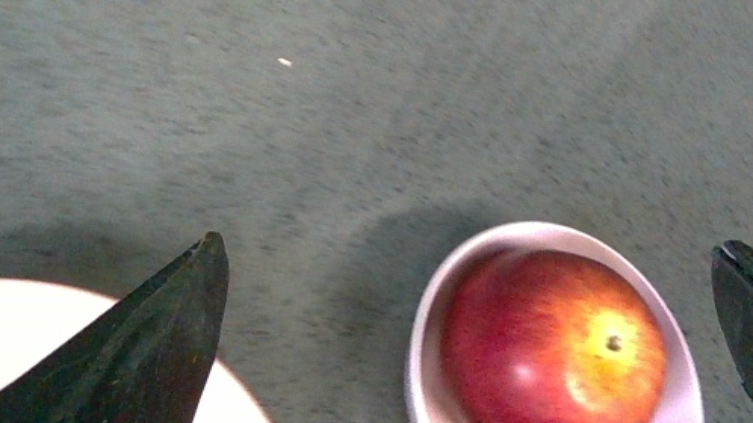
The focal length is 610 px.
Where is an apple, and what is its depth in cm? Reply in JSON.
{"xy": [552, 346], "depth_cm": 19.7}
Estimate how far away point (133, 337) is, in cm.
7.4
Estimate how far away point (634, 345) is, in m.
0.20
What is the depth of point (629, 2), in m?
0.42
